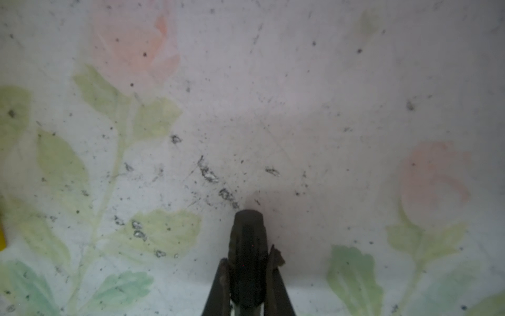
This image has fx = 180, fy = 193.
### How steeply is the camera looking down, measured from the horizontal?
79 degrees.

